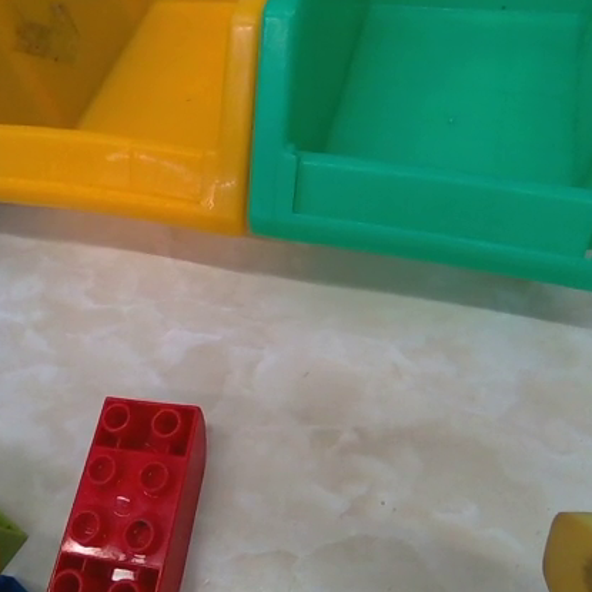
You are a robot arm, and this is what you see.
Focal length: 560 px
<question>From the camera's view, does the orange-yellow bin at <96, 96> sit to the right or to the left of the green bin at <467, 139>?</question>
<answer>Left</answer>
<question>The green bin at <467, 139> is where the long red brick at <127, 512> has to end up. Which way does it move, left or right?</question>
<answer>Right</answer>
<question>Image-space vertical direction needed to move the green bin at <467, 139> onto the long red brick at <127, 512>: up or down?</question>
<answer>Down</answer>
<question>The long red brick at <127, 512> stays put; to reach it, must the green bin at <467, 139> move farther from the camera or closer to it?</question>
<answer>Closer</answer>
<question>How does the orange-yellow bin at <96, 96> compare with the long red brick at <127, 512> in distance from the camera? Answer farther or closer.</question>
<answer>Farther</answer>
